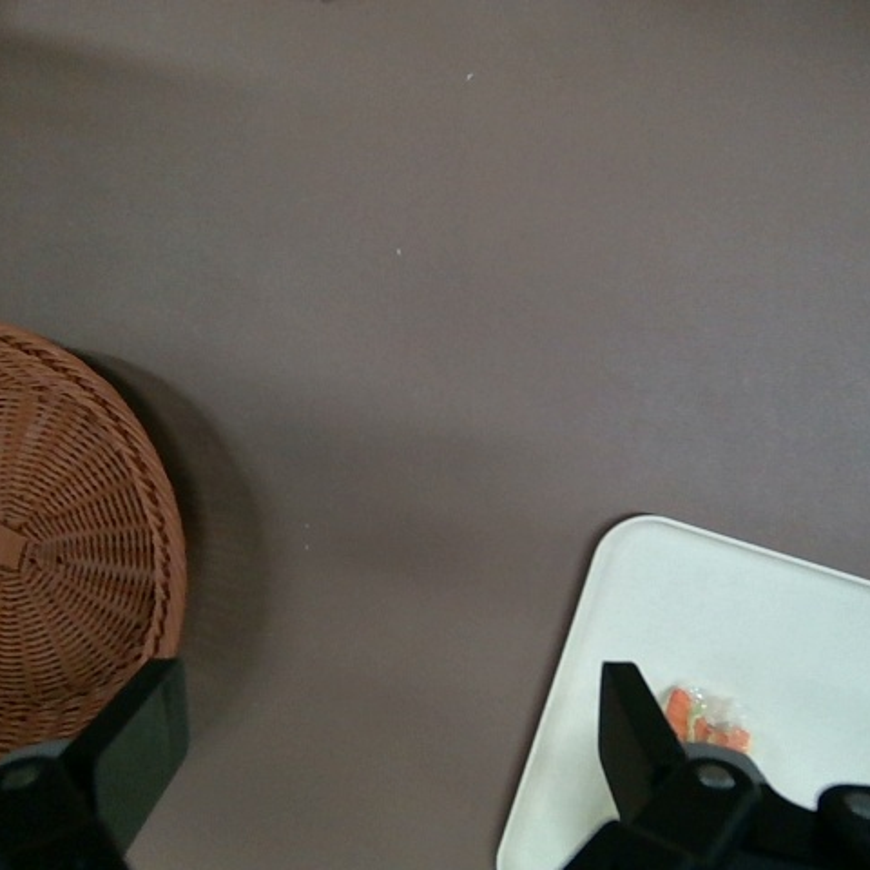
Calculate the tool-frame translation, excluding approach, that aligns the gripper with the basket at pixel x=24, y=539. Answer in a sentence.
You'd move 0.269 metres to the left and 0.060 metres down.
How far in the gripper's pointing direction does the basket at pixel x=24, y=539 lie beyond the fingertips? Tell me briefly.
About 0.295 metres.
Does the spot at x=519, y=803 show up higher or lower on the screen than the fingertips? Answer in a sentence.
The spot at x=519, y=803 is lower in the picture.
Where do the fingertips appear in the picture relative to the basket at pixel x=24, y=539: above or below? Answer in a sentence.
The fingertips appear below the basket at pixel x=24, y=539 in the picture.
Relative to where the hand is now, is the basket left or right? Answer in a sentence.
It's left for the basket.
